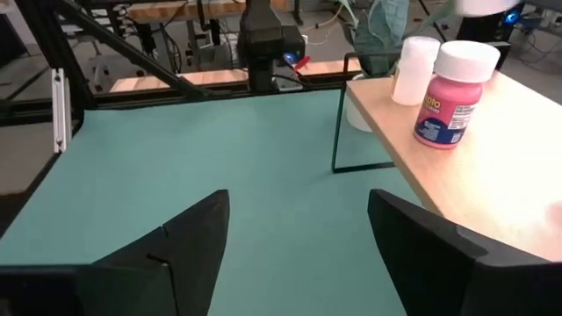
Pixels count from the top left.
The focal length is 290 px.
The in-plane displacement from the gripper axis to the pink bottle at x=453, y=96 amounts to 5 inches to the right and 1 inch up.
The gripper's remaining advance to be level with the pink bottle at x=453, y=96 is 4 inches.
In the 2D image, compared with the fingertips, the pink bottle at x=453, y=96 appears higher.
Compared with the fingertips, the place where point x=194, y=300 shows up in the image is lower.
